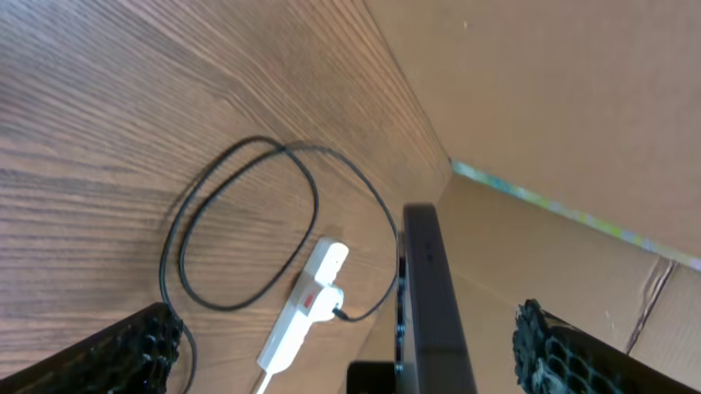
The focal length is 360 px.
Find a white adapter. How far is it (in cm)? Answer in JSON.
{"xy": [314, 299], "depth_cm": 46.5}
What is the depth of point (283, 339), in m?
0.492
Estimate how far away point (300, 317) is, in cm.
50.0
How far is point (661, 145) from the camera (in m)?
0.363
